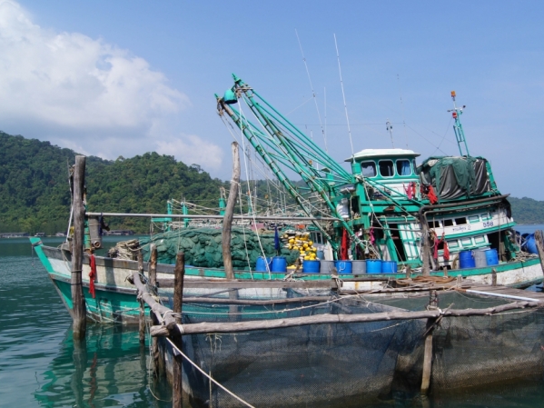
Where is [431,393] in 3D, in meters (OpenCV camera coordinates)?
(2.93, 3.46, 9.57)

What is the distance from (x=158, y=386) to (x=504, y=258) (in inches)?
518

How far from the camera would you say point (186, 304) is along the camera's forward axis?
951 cm

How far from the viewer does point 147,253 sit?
743 inches

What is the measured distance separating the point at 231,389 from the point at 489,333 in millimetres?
4875

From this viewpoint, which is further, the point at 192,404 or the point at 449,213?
the point at 449,213

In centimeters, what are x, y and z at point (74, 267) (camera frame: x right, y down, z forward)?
(-531, 171, 1473)

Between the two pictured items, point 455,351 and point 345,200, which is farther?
point 345,200

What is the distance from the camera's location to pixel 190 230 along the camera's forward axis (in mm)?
19336

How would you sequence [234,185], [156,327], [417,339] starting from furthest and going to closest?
[234,185], [417,339], [156,327]

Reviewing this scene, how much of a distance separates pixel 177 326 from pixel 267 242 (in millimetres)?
13318

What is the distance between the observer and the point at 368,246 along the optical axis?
706 inches

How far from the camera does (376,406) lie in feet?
29.1

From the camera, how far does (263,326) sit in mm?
7454

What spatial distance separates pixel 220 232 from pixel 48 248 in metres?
5.67

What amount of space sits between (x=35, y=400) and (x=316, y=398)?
20.2 feet

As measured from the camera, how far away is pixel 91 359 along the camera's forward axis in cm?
1396

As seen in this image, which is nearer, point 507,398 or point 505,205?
point 507,398

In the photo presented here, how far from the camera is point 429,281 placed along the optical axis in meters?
13.4

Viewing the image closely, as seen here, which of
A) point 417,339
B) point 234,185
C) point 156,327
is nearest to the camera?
point 156,327

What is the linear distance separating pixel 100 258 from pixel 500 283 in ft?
41.5

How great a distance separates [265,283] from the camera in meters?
12.8

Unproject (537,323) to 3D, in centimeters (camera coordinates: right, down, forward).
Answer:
(501, 227, 975)
